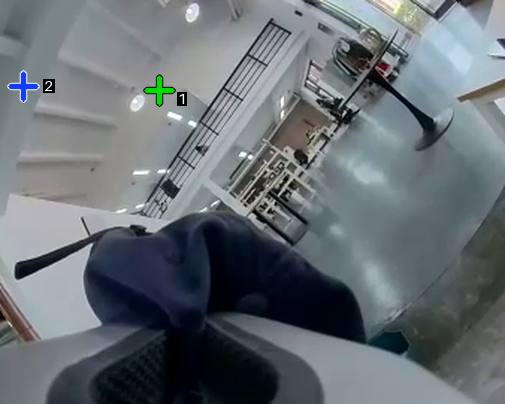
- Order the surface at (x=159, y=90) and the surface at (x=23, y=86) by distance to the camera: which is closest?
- the surface at (x=23, y=86)
